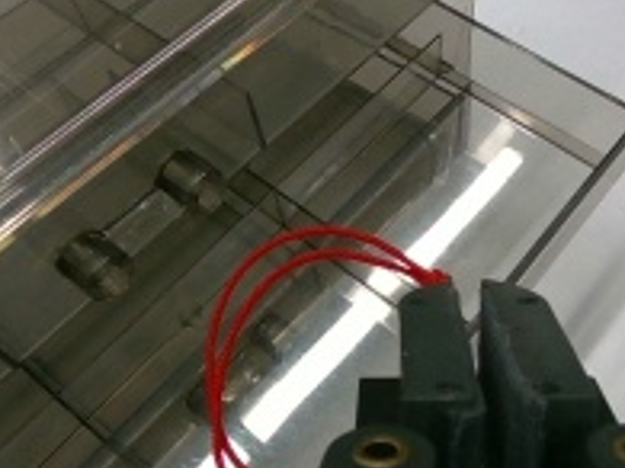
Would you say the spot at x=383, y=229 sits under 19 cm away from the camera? nope
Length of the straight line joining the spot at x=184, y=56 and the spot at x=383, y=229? I get 11.4 cm.
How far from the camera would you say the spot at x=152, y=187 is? Maybe 14.9 cm.
